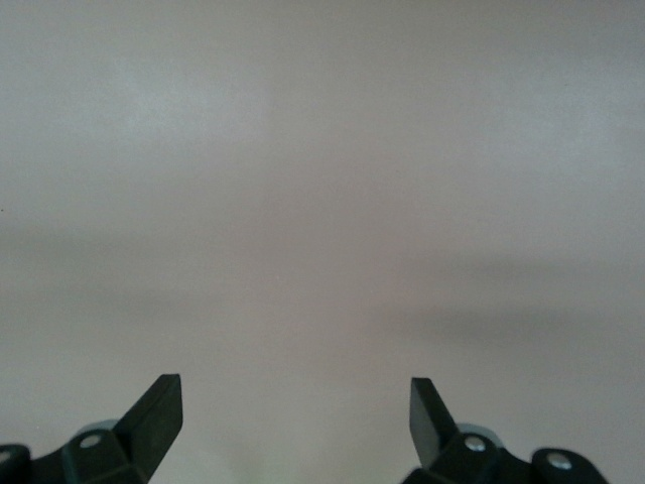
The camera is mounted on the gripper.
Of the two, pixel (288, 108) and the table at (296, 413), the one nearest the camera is pixel (288, 108).
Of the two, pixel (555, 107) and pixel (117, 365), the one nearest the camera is pixel (555, 107).
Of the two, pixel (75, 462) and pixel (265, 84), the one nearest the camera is pixel (75, 462).
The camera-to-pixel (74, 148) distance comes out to 20.9in.
